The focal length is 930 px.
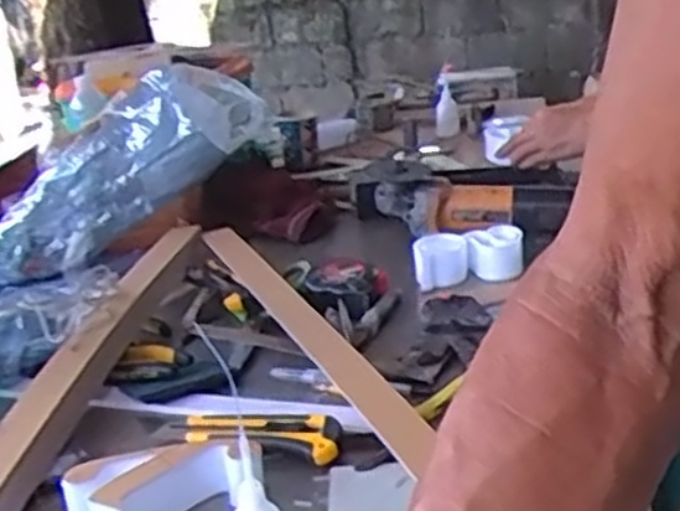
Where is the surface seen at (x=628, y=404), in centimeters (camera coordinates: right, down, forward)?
(10.5, 5.4, 34.0)

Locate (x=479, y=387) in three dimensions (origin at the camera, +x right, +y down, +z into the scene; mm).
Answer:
(52, 49, 346)

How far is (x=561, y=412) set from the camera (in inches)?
13.13

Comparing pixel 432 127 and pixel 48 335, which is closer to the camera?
pixel 48 335

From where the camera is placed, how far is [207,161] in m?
1.171

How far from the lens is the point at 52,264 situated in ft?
3.709

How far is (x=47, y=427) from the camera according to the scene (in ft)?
2.461

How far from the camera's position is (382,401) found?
792 millimetres

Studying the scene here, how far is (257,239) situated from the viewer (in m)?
1.233

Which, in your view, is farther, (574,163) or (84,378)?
(574,163)

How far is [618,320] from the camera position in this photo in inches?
13.74

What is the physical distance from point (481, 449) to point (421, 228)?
33.32 inches

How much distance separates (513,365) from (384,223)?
3.140 feet

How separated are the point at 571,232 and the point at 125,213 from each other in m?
0.885

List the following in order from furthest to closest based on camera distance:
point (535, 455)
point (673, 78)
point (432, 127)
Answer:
point (432, 127) > point (535, 455) > point (673, 78)

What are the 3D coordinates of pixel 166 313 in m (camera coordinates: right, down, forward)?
(-0.184, 0.061, 0.989)

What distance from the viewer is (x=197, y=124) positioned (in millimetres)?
1129

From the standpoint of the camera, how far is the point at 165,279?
40.35 inches

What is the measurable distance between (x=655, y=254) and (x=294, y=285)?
2.375 feet

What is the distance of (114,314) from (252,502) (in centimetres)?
38.9

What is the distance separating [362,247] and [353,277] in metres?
0.266

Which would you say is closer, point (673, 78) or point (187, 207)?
point (673, 78)

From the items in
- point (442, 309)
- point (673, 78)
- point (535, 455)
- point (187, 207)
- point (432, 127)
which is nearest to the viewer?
point (673, 78)
